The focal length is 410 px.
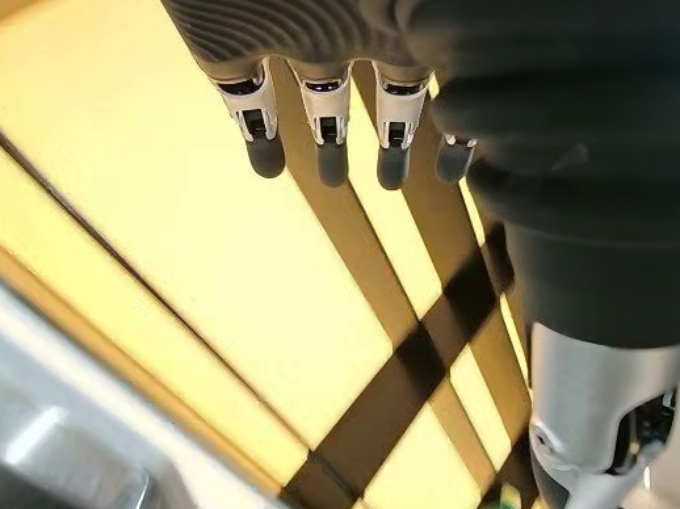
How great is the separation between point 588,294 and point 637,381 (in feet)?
0.077

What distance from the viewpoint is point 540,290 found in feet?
0.253

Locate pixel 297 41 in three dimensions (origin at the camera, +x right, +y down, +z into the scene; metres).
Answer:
(-0.008, -0.040, 0.081)

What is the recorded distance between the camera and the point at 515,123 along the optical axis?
62mm

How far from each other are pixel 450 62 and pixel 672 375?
0.072m

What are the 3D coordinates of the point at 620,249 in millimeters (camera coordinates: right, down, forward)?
(44, -1, 64)

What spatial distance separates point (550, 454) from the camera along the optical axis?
0.324ft

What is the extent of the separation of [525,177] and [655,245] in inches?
0.83

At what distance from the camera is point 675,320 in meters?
0.068

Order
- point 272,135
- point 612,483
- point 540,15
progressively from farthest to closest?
1. point 272,135
2. point 612,483
3. point 540,15

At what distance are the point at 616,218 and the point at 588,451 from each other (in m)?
0.064

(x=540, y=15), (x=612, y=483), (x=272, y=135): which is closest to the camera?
(x=540, y=15)

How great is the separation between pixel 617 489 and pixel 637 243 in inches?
3.06

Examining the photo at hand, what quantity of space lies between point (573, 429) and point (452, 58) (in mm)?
83

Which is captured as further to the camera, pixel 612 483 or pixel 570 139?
pixel 612 483

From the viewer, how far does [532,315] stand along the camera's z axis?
8.3 cm

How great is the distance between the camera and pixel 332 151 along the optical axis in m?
0.176

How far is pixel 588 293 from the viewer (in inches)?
2.77

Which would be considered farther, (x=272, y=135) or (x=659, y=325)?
(x=272, y=135)

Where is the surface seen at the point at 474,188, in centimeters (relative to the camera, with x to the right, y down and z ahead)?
(2.5, -1.2, 7.7)

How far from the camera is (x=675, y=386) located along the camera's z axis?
0.080m

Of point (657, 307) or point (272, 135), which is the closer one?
point (657, 307)

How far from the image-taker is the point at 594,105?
55 mm
